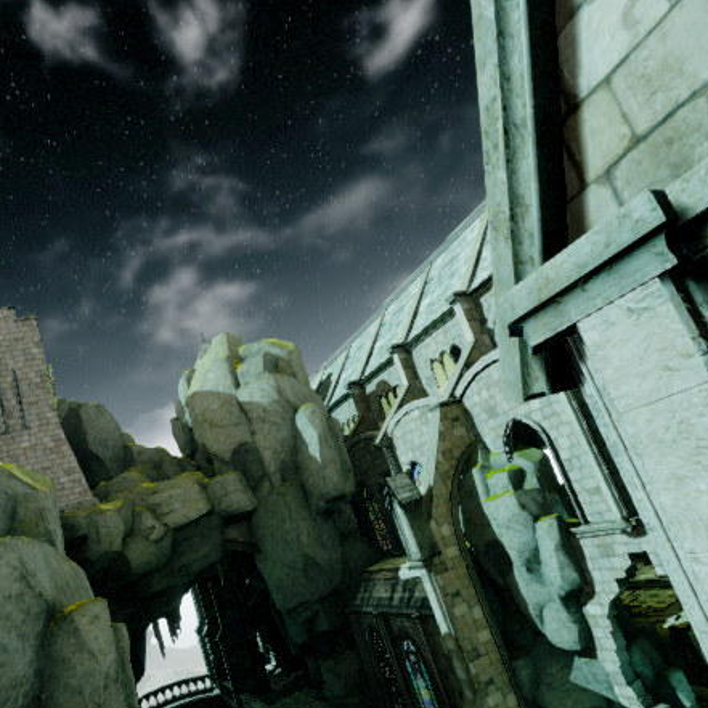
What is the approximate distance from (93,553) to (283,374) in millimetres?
14455

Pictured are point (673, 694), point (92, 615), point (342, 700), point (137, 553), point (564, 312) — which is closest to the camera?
point (564, 312)

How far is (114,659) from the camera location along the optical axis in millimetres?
13388

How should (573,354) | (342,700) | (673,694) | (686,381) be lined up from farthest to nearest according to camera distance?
(342,700), (673,694), (573,354), (686,381)

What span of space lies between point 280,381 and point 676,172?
2797 centimetres

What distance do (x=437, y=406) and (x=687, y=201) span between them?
70.9 ft

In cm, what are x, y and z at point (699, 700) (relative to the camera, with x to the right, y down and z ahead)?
(1388, 1418, 2113)

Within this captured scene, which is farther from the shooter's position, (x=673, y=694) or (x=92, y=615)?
(x=673, y=694)

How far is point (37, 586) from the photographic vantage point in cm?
1334

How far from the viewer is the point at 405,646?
23637 millimetres

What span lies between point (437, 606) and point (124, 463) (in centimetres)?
2650

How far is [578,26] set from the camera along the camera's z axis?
2594 millimetres

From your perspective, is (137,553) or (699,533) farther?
(137,553)

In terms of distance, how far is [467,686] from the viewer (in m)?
18.4

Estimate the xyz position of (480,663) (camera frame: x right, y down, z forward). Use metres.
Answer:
(4.74, 11.78, 18.89)

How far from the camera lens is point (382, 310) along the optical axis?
1611 inches

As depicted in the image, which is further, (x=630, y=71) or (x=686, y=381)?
(x=630, y=71)

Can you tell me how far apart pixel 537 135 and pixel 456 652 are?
67.3ft

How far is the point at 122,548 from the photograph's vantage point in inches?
872

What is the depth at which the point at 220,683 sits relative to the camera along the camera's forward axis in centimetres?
3945

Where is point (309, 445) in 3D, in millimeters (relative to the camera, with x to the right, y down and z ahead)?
(-2590, 5226, 28091)

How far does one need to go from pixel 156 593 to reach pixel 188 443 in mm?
16088

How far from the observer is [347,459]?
96.2ft
